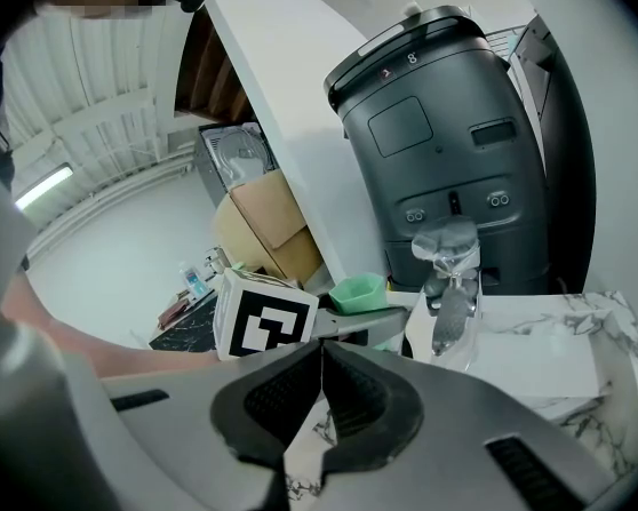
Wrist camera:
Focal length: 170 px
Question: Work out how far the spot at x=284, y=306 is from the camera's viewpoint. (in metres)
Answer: about 0.122 m

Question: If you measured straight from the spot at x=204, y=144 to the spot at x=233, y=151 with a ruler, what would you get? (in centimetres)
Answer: about 24.9 cm

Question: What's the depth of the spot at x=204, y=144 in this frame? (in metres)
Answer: about 1.091 m

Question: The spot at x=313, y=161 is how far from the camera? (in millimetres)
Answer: about 608 mm

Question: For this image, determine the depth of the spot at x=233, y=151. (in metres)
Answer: about 1.225 m

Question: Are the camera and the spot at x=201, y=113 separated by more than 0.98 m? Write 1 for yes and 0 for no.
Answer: 1

